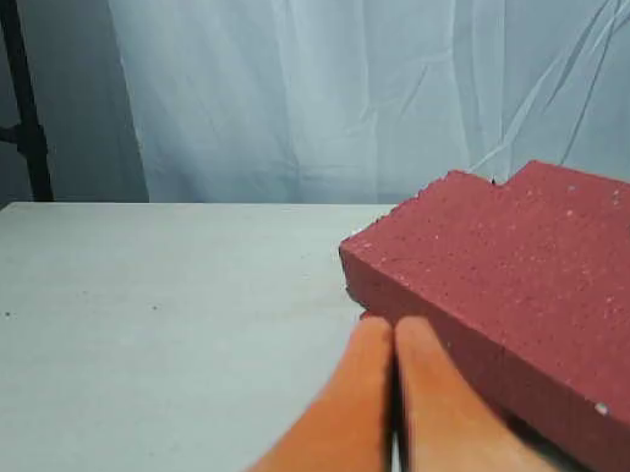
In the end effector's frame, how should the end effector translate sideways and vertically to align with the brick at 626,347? 118 millimeters right, then 100 millimeters down
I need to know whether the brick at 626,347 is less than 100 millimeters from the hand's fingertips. No
